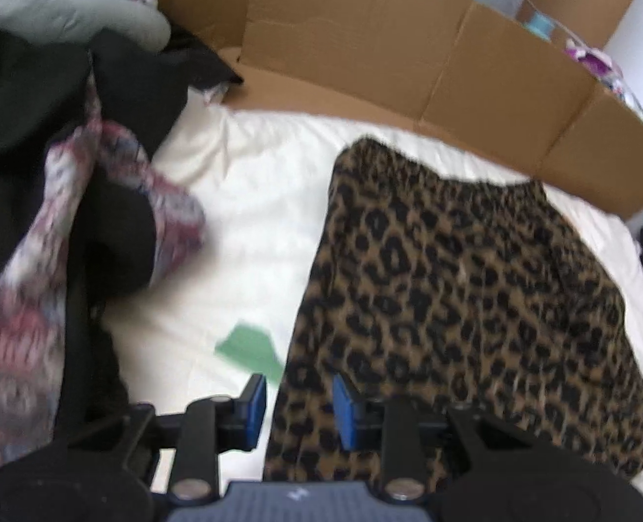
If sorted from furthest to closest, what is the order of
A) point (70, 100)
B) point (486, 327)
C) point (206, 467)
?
point (486, 327) → point (70, 100) → point (206, 467)

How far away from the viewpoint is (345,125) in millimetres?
409

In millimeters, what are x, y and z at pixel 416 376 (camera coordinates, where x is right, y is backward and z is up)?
(71, -252, -83)

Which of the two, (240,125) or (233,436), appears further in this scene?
(240,125)

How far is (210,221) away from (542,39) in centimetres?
43.4

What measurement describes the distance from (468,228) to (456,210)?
0.073ft

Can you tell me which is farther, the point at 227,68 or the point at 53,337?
the point at 227,68

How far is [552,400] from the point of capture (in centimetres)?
25.3

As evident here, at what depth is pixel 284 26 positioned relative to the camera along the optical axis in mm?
376

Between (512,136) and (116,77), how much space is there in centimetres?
47.6

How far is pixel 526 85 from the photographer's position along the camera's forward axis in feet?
1.21

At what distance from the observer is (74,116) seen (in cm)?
19.1

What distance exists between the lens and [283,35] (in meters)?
0.39

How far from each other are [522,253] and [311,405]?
0.27 meters

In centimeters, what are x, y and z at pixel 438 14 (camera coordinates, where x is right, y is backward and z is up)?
(13.8, -33.3, 28.7)

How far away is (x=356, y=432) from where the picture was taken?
91 millimetres

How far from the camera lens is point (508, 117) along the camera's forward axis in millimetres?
418

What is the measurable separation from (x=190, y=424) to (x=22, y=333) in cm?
11.9

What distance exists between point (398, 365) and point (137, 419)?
21.0 cm

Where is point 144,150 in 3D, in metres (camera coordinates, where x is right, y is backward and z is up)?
(-0.145, -0.267, 0.095)

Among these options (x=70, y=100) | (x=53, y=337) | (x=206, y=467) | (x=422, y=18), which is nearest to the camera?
(x=206, y=467)

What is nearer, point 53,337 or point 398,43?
point 53,337

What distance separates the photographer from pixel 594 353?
272 mm
